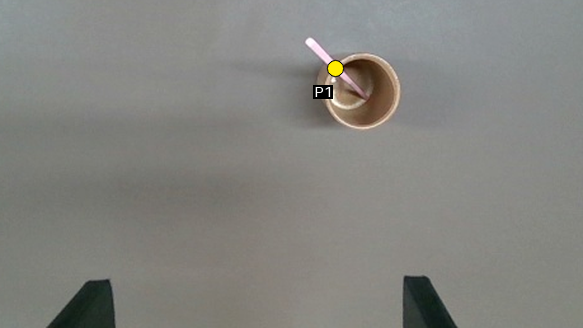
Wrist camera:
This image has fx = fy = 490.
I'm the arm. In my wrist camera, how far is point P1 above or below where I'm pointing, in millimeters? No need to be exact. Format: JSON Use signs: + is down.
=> {"down_mm": -59}
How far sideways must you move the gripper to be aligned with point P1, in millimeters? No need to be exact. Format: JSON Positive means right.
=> {"right_mm": 62}
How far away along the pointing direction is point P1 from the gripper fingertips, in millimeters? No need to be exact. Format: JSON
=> {"answer_mm": 375}
